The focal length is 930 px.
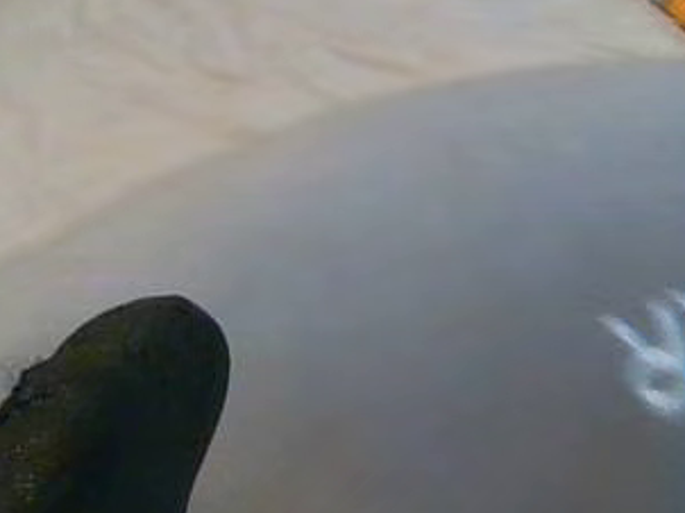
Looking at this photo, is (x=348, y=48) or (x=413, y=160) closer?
(x=413, y=160)

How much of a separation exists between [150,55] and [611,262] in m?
0.674

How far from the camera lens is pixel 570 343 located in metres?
0.180

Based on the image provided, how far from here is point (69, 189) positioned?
0.634 meters

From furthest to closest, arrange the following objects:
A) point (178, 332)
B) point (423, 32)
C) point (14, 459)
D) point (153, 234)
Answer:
point (423, 32) > point (153, 234) > point (178, 332) > point (14, 459)

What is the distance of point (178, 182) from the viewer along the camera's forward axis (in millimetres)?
261

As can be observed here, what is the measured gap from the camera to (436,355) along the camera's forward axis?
182 mm

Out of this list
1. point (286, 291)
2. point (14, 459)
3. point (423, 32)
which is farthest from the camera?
point (423, 32)

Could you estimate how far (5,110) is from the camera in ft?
2.515

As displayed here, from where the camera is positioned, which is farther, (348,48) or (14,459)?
(348,48)

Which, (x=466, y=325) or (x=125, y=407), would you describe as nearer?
(x=125, y=407)

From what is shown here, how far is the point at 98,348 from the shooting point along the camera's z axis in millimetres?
89

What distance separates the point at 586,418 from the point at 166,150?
1.717ft

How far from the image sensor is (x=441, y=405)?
0.176 meters

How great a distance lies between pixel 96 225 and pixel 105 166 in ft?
1.366

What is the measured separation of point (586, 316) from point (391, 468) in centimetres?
5.0

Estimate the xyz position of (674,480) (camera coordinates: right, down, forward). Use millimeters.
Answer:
(63, 42, 171)

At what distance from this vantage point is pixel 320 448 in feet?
0.570

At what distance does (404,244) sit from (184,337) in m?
0.110

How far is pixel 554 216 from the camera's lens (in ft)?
0.664

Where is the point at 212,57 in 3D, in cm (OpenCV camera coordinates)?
(-10.5, -16.1, 78.5)

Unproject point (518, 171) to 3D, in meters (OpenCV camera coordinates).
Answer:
(0.041, -0.020, 0.218)

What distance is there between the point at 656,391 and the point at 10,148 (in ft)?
2.027
